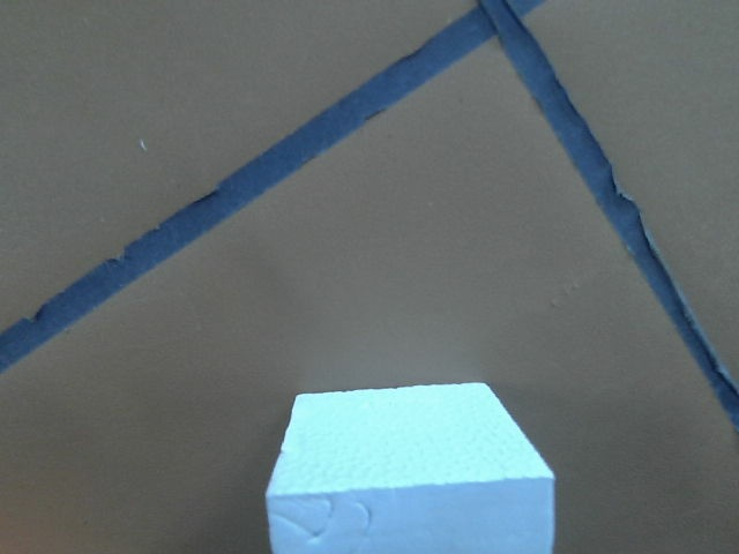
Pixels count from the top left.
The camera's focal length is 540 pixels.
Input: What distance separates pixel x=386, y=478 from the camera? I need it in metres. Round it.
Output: 0.11
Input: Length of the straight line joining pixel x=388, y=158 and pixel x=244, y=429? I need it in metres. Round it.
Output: 0.09
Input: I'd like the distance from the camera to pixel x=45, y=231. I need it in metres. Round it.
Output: 0.16
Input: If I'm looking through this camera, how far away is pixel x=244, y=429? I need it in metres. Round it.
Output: 0.17
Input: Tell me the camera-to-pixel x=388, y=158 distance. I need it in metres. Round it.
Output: 0.16
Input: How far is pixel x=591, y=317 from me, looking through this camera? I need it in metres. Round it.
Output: 0.17
